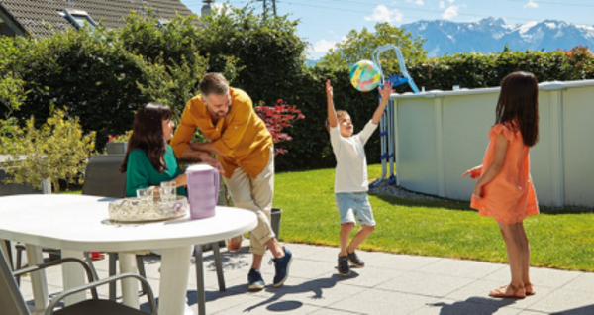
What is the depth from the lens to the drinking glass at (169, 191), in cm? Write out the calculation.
Edges: (168, 181), (168, 201)
Actual size across the line of sight ≈ 11.1 cm
Size in pixels = 201 - 181 = 20 px
Focal length ≈ 600 px
Depth = focal length · actual size / size in pixels = 600 · 11.1 / 20 = 333.0 cm
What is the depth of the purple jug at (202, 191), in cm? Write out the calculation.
Edges: (201, 164), (206, 218)
Actual size across the line of sight ≈ 29.1 cm
Size in pixels = √((206 - 201)² + (218 - 164)²) = 54 px
Depth = focal length · actual size / size in pixels = 600 · 29.1 / 54 = 323.3 cm
